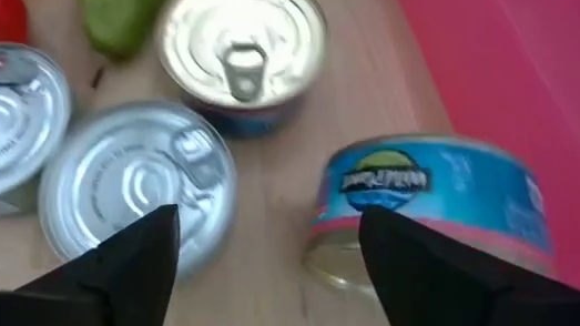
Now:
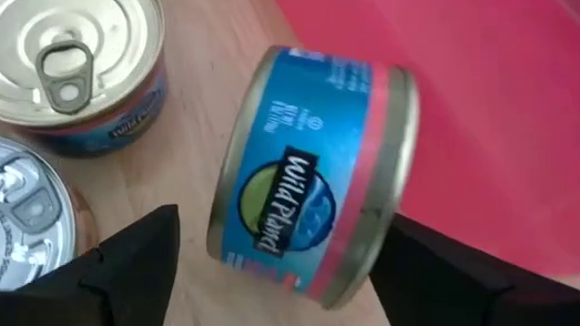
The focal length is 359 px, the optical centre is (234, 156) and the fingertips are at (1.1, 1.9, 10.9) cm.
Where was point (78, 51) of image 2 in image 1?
[256, 53]
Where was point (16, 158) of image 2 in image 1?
[195, 128]
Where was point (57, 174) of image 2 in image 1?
[225, 147]
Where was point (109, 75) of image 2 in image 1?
[277, 78]
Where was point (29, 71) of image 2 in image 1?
[216, 60]
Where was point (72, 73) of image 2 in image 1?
[250, 69]
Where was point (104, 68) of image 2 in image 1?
[274, 70]
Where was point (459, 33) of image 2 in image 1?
out of view
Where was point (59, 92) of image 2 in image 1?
[238, 82]
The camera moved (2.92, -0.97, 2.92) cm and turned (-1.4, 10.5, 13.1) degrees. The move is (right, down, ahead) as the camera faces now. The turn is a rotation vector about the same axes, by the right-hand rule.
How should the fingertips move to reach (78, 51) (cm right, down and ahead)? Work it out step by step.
Match in image 1: (256, 53)
Lens distortion: small
With the camera's turn undone = (256, 53) rotated by (1.4, -10.5, -13.1) degrees = (165, 47)
Parallax in x = 165 - 78 = 87 px
Pixels from centre = 165 - 234 = -69 px
Depth = (focal length * move right - pixels from centre * move ahead) / parallax = (359 * 2.92 - (-69) * 2.92) / 87 = (1048.28 - (-201.48)) / 87 = 1249.76 / 87 = 14.4 cm
Right of the camera = (x - centre x) * depth / focal length = (78 - 234) * 14.4 / 359 = -6.3 cm
Down from the camera = (y - centre y) * depth / focal length = (51 - 156) * 14.4 / 359 = -4.2 cm
From the fingertips = (right, down, depth) - fingertips = (-6.3, -4.2, 14.4) - (1.1, 1.9, 10.9) = (-7.4, -6.1, 3.5) cm
Between the fingers? no
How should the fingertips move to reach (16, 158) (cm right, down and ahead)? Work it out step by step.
Match in image 1: (195, 128)
Lens distortion: small
With the camera's turn undone = (195, 128) rotated by (1.4, -10.5, -13.1) degrees = (120, 136)
Parallax in x = 120 - 16 = 104 px
Pixels from centre = 120 - 234 = -114 px
Depth = (focal length * move right - pixels from centre * move ahead) / parallax = (359 * 2.92 - (-114) * 2.92) / 104 = (1048.28 - (-332.88)) / 104 = 1381.16 / 104 = 13.3 cm
Right of the camera = (x - centre x) * depth / focal length = (16 - 234) * 13.3 / 359 = -8.1 cm
Down from the camera = (y - centre y) * depth / focal length = (158 - 156) * 13.3 / 359 = 0.1 cm
From the fingertips = (right, down, depth) - fingertips = (-8.1, 0.1, 13.3) - (1.1, 1.9, 10.9) = (-9.2, -1.8, 2.4) cm
Between the fingers? no
